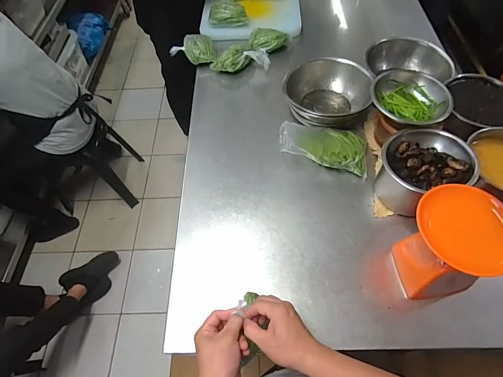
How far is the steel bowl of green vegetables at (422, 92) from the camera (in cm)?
72.1
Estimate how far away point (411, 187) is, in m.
0.606
